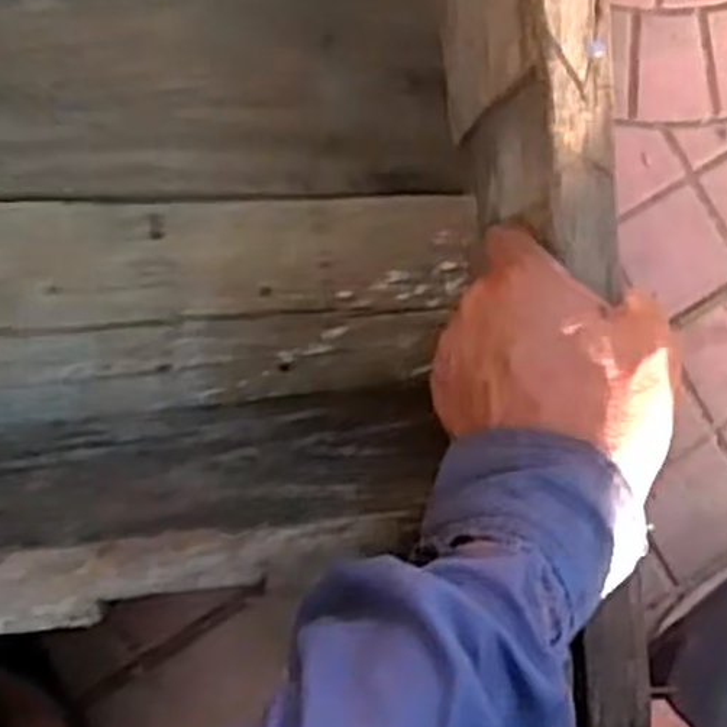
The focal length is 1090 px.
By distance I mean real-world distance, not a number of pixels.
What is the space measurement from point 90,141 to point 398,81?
0.197 m

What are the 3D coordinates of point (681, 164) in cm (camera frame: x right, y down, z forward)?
(22.8, -14.2, 75.1)

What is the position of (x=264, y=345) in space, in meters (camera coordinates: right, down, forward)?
(-0.060, -0.013, 0.701)

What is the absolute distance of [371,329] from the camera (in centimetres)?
70.1

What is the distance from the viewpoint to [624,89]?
29.01 inches

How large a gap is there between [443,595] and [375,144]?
429 mm

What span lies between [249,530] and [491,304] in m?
0.129

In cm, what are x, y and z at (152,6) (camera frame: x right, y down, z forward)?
(-13.1, -22.5, 68.9)

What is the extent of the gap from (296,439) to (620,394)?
0.228 metres

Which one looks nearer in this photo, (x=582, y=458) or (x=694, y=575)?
(x=582, y=458)

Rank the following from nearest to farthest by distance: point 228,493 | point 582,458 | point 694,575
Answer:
point 582,458 < point 228,493 < point 694,575

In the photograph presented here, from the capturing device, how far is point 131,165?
696mm

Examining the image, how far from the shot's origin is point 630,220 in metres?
0.748

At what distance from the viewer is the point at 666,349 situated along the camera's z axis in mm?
396

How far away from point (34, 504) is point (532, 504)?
9.62 inches

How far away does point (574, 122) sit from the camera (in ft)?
1.368

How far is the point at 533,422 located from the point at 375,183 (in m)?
0.347

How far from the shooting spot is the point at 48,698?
0.689 m

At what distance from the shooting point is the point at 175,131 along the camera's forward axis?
69.7cm

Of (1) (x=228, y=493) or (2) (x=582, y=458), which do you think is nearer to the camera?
(2) (x=582, y=458)

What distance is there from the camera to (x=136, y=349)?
2.300 ft

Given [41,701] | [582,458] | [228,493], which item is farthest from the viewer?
[41,701]
